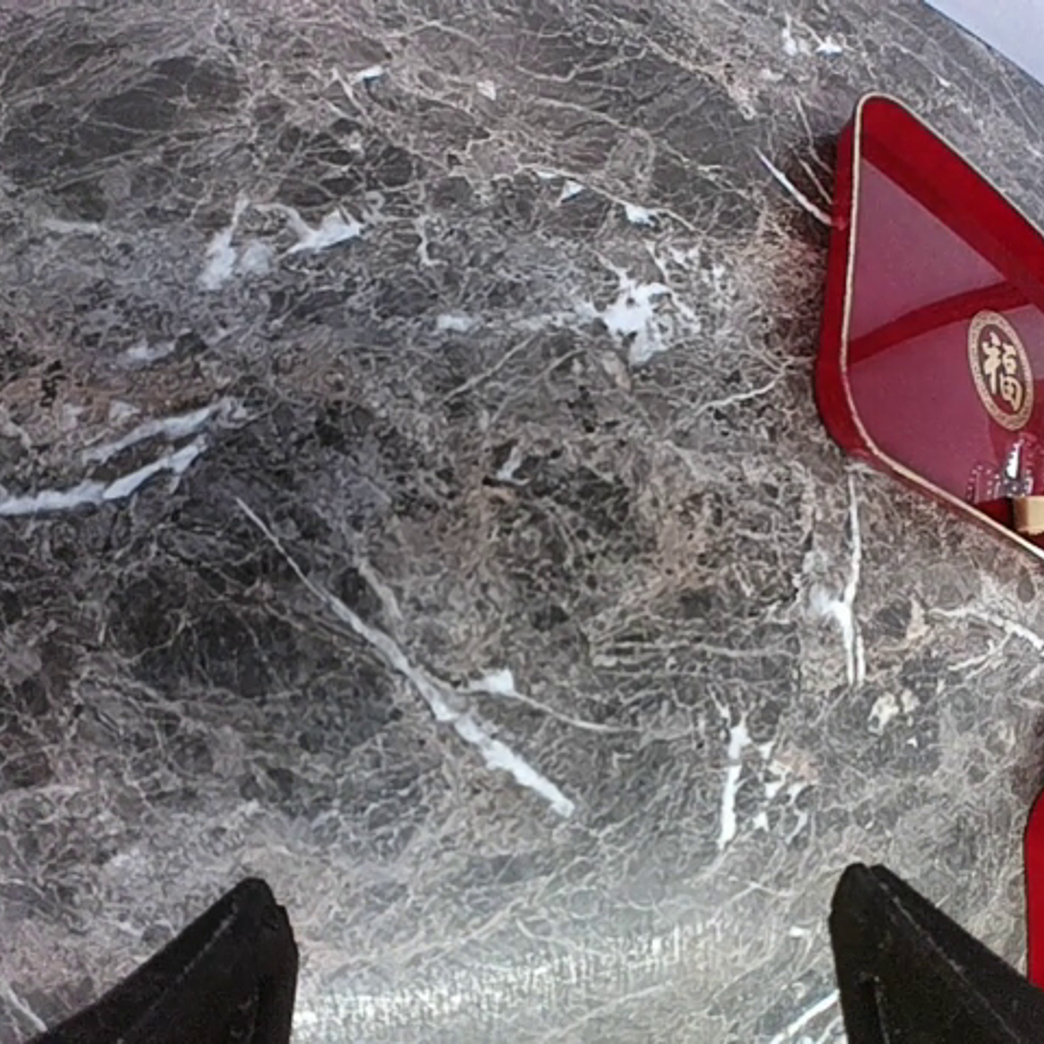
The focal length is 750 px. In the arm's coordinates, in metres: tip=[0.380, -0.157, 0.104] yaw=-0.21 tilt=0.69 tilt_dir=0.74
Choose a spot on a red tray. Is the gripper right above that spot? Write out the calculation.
Red tray: pixel (971, 370)
Going straight down, the gripper lands at: (406, 791)
Gap right in the picture ~ 0.234 m
Gap up in the picture ~ 0.140 m
Picture right, in the arm's axes = (cos(yaw), sin(yaw)) = (cos(-0.21), sin(-0.21)) = (0.978, -0.208)
Picture up, in the arm's axes = (-sin(yaw), cos(yaw)) = (0.208, 0.978)
Move = gap right * picture right + gap up * picture up = 0.234 * (0.978, -0.208) + 0.140 * (0.208, 0.978) = (0.258, 0.088) m
Target = tip + move = (0.380, -0.157) + (0.258, 0.088) = (0.638, -0.069) m
Distance to move = sqrt(0.258**2 + 0.088**2) = 0.273 m
Lined up (within 0.02 m)? 0.273 >= 0.02, so no
